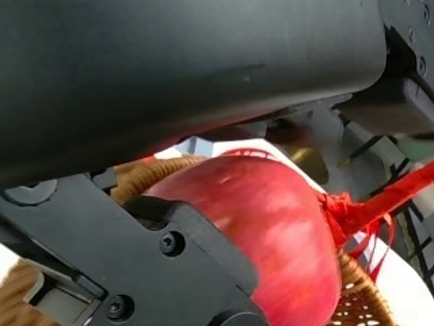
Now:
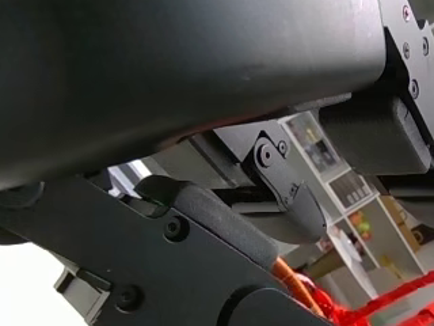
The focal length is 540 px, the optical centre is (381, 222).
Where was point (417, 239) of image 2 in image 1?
out of view
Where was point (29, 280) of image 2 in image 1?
out of view
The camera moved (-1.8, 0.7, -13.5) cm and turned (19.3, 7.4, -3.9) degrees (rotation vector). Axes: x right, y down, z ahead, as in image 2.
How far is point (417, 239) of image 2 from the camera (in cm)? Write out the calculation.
Same point in image 1: out of view, so can't triangulate
Depth ≈ 423.2 cm
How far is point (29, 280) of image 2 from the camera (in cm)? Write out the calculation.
Same point in image 1: out of view, so can't triangulate
Depth ≈ 28.9 cm
